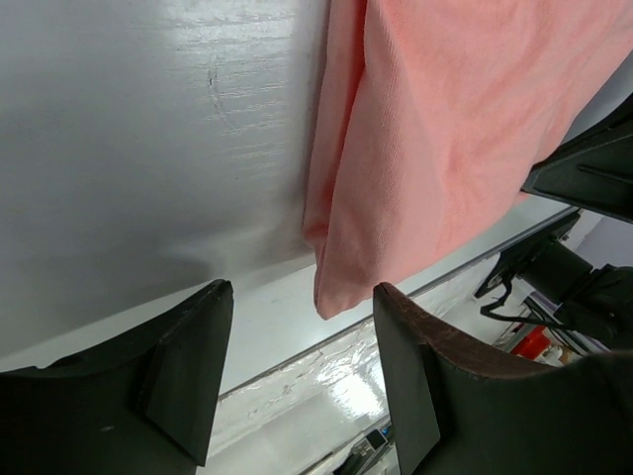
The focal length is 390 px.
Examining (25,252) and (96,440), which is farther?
(25,252)

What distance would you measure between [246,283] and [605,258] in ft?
2.448

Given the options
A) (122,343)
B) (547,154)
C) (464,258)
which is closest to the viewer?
(122,343)

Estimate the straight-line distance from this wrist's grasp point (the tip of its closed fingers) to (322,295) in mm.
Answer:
14

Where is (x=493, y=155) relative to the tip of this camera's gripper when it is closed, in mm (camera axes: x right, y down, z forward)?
(89, -58, 35)

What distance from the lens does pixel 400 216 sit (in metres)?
0.146

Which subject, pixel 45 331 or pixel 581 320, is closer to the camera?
pixel 45 331

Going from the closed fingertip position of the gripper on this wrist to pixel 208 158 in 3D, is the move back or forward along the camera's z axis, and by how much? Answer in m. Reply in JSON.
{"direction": "back", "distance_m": 0.034}

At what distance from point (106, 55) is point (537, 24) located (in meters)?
0.144

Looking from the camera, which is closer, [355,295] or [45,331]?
[45,331]

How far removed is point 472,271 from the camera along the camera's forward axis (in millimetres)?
384

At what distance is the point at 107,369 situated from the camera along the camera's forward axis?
0.065 meters

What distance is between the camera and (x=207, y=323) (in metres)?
0.113

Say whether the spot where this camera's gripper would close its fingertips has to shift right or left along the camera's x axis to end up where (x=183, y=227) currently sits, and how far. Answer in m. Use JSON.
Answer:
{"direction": "left", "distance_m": 0.039}

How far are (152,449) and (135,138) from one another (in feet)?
0.239

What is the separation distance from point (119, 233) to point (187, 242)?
0.024 meters

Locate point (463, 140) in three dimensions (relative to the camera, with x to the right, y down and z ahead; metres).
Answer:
(0.061, -0.044, 0.164)

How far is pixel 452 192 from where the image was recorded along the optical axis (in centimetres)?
17.9

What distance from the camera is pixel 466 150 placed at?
171mm

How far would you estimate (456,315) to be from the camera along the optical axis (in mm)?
480

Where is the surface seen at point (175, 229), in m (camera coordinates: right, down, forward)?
(-0.047, -0.005, 0.126)

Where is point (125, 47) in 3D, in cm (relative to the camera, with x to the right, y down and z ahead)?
(-4.2, -4.3, 8.3)

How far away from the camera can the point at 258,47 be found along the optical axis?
0.102 meters

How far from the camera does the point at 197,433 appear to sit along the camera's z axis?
10.5 centimetres

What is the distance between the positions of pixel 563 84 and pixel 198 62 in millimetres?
172

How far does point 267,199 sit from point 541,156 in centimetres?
18.8

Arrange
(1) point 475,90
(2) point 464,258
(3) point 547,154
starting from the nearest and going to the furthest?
(1) point 475,90, (3) point 547,154, (2) point 464,258
